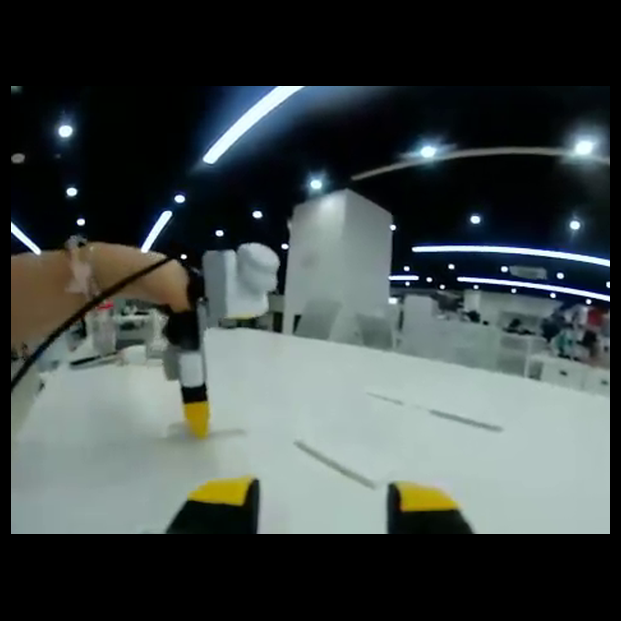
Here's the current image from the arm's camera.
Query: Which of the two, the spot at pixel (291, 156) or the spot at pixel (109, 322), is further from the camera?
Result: The spot at pixel (291, 156)
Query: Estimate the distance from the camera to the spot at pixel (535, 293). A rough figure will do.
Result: Approx. 4.3 m
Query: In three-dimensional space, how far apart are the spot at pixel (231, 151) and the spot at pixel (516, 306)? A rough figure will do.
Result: Approx. 5.9 m
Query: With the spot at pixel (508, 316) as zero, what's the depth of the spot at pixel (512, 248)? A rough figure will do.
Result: Approx. -0.7 m
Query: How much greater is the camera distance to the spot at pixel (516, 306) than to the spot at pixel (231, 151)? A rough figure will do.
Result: Approx. 1.8 m
